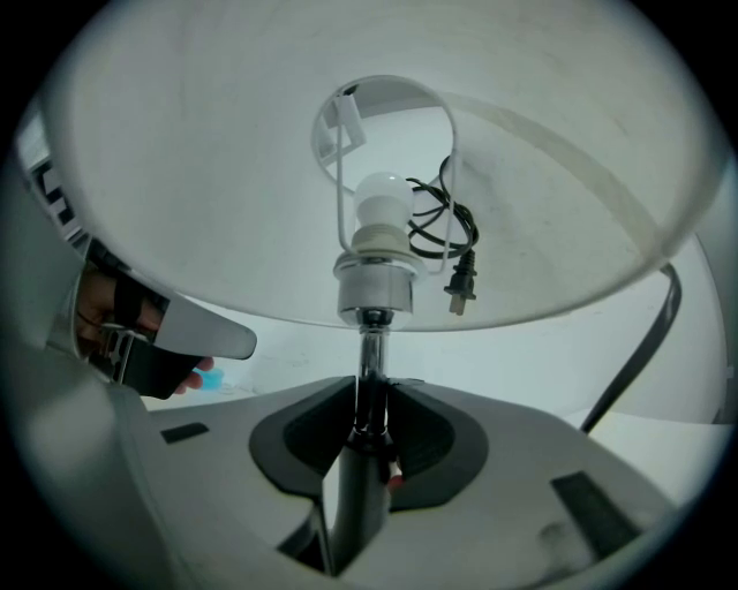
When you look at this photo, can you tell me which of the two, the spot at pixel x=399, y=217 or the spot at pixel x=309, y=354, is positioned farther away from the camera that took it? The spot at pixel x=309, y=354 is further.
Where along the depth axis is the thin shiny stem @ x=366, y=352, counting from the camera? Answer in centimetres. It's about 9.9 cm away.
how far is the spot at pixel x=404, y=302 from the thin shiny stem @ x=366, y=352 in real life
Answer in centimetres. The distance is about 3.6 cm.
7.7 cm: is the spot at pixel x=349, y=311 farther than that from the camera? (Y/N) Y
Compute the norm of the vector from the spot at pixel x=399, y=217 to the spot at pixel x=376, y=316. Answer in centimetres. Approximately 6.9 cm.
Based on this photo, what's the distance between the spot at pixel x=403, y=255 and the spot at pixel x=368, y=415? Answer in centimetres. That's roughly 9.8 cm.
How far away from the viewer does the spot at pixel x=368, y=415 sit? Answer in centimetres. Estimated at 9.1 cm.
